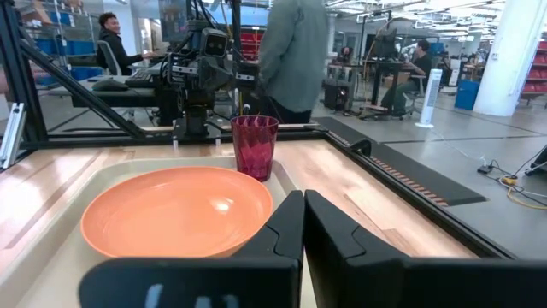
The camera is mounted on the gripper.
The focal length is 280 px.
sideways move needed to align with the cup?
49 mm left or so.
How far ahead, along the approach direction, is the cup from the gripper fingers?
382 mm in the pointing direction.
